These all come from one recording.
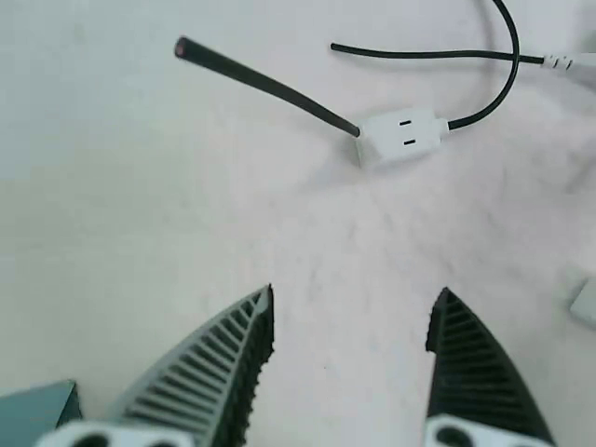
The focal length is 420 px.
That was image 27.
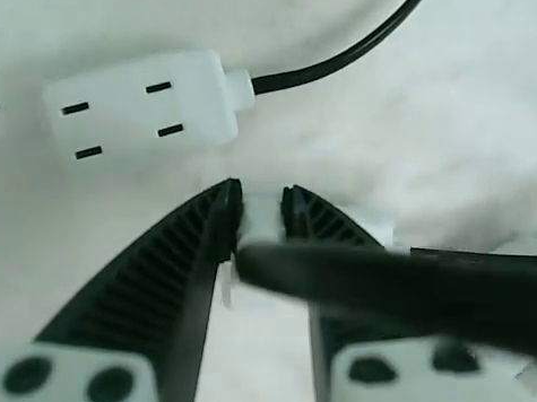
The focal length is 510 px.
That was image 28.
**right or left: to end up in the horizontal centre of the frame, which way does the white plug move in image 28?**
Right

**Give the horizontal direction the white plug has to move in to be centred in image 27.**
Left

